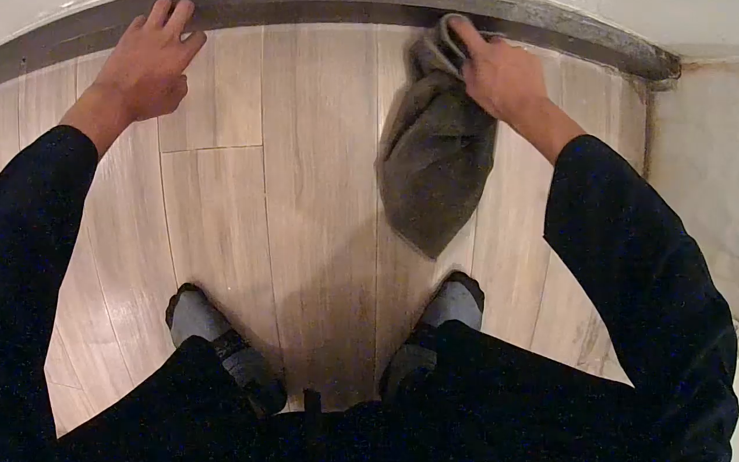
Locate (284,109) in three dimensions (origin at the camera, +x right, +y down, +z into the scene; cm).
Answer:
(-10.9, -15.6, 43.7)

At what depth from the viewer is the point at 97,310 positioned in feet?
1.542

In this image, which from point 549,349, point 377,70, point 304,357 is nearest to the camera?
point 377,70

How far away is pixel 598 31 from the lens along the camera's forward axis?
0.373 meters

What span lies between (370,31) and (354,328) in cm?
43.1

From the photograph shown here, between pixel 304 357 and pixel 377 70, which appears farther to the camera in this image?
pixel 304 357

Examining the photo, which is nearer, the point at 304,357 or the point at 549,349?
the point at 304,357

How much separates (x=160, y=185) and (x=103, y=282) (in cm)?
20.5

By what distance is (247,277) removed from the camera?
0.493m

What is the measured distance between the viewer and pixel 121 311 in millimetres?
474

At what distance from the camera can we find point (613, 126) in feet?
1.679

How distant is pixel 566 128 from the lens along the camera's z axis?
0.314 meters

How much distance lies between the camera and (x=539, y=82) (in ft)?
1.169

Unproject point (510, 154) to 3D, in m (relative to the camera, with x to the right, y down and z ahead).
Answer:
(0.211, -0.113, 0.499)

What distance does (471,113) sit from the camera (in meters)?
0.436

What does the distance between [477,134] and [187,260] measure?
441 millimetres

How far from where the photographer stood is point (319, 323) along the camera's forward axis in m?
0.529

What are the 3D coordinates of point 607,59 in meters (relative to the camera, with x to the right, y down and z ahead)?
(0.416, -0.292, 0.469)

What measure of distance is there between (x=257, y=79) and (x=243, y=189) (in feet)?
0.485

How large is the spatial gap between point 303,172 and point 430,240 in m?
0.203

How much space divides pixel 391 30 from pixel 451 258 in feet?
1.112

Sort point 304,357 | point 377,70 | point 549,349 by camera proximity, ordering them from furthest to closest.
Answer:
point 549,349 > point 304,357 > point 377,70
